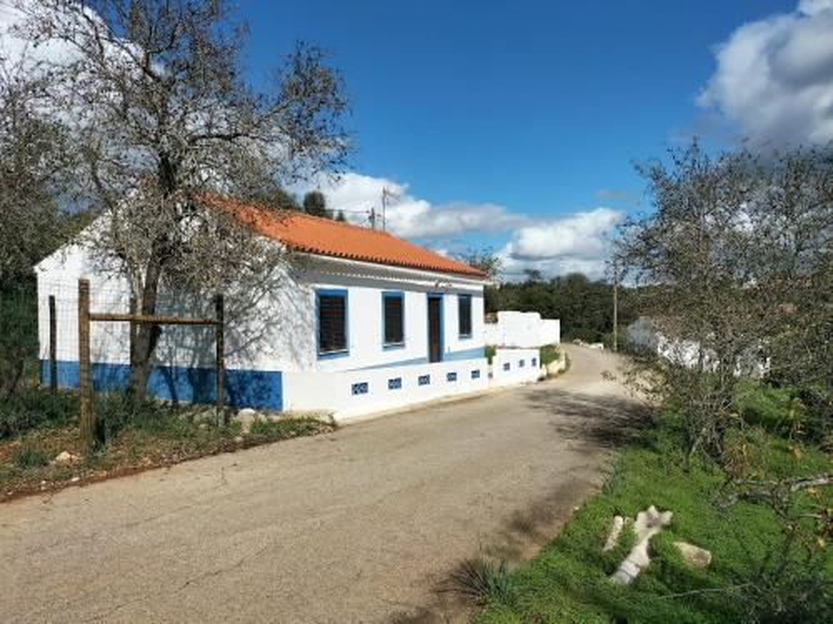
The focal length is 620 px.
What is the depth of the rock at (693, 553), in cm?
525.0
